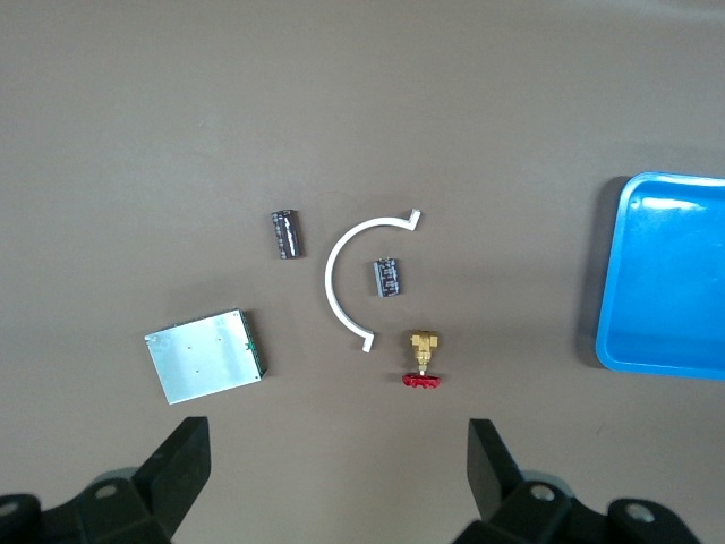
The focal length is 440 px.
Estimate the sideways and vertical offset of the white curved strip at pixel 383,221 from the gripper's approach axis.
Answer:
Right 3.2 centimeters, up 9.8 centimeters.
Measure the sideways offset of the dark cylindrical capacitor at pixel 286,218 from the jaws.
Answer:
Left 9.3 centimeters.
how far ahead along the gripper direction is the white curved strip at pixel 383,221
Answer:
41.2 centimeters.
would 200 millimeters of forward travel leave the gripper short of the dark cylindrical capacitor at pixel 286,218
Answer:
Yes.
